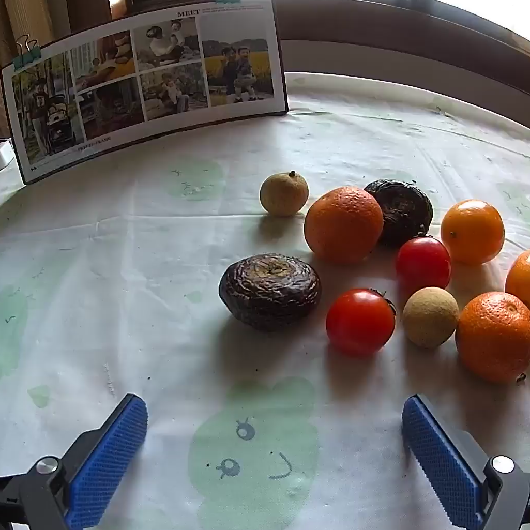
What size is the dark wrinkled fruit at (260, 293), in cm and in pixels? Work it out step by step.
Actual size: about 3.9 cm
Opposite edges: (226, 305), (317, 275)
Size in the image = sqrt((317 - 226)^2 + (305 - 275)^2) = 96 px
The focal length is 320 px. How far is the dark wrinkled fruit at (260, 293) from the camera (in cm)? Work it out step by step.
Distance from the camera = focal length * actual size / size in the image = 320 * 3.9 / 96 = 13.0 cm
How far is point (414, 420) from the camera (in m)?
0.10
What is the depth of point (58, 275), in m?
0.16
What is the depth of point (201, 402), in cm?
11.4
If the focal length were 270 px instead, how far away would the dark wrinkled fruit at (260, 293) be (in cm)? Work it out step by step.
Distance from the camera = focal length * actual size / size in the image = 270 * 3.9 / 96 = 11.0 cm
